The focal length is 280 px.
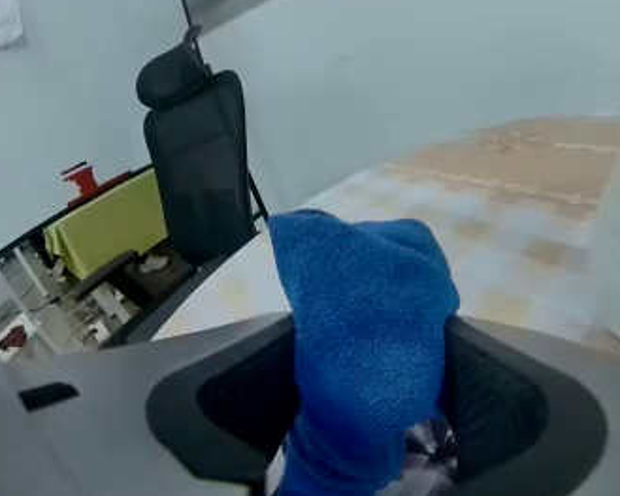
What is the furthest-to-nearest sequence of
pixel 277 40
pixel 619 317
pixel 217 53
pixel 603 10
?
pixel 217 53 > pixel 277 40 > pixel 603 10 > pixel 619 317

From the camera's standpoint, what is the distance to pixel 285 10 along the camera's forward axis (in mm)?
921

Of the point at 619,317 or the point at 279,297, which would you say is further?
the point at 279,297

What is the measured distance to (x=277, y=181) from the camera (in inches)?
59.97

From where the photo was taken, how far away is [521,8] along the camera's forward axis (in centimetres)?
51.0

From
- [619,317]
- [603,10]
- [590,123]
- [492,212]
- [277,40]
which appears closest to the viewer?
[619,317]

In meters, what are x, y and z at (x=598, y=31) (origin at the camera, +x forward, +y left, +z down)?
(0.409, -0.867, -0.634)

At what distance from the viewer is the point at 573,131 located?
31.5 centimetres

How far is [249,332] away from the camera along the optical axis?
0.092 meters

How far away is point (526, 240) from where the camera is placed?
0.205 metres

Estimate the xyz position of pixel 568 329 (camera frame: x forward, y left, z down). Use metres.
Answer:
(0.134, -0.155, 0.061)

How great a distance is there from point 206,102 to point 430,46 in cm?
75.1

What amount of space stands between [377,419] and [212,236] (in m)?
0.824

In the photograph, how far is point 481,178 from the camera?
0.318 m

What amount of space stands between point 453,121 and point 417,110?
14.4cm

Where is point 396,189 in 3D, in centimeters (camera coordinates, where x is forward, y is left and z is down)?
(38.1, -12.1, -8.1)

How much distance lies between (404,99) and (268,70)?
644mm

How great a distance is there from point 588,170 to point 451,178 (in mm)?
185

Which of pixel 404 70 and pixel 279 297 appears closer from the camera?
pixel 279 297

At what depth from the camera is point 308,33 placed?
3.075ft

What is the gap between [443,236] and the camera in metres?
0.260

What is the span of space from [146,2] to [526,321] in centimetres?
144.4

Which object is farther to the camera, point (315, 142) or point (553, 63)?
point (315, 142)
